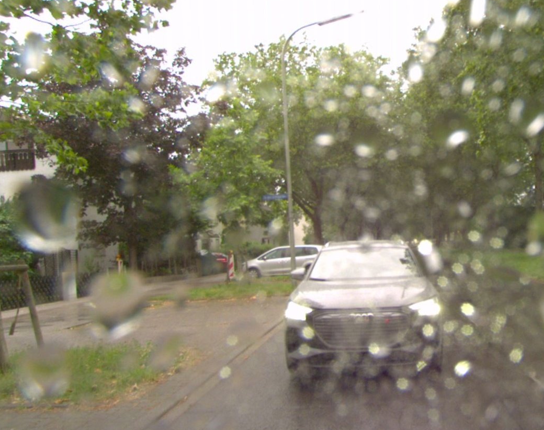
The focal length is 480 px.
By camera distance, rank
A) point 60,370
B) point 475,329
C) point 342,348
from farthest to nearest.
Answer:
point 475,329 > point 60,370 > point 342,348

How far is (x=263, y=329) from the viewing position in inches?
390

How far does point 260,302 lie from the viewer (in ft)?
49.1

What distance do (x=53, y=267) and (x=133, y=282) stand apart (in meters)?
4.37

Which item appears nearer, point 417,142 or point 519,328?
point 519,328

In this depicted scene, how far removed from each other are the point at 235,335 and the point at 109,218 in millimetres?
18544

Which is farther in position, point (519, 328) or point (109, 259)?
point (109, 259)

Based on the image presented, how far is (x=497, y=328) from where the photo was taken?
813 cm

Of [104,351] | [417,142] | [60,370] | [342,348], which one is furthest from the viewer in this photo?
[417,142]

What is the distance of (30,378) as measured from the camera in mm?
6501

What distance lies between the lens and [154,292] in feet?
69.9

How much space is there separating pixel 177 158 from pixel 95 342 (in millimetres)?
15457

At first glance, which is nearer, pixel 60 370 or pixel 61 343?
pixel 60 370

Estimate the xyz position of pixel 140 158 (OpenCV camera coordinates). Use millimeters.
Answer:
(-4829, -2168, 20823)

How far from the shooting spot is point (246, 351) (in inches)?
312

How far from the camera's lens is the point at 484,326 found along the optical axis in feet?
27.2

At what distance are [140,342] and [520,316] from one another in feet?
24.9

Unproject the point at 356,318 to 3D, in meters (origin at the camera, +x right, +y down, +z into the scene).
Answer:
(0.91, 1.09, 4.88)

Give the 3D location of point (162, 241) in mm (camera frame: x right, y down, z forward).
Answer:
(-5110, 1428, 25940)

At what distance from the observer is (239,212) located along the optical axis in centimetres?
1559

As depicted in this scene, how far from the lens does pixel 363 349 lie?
4866 millimetres

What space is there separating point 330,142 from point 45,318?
20911 millimetres

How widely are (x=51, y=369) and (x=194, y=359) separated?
1.77 m
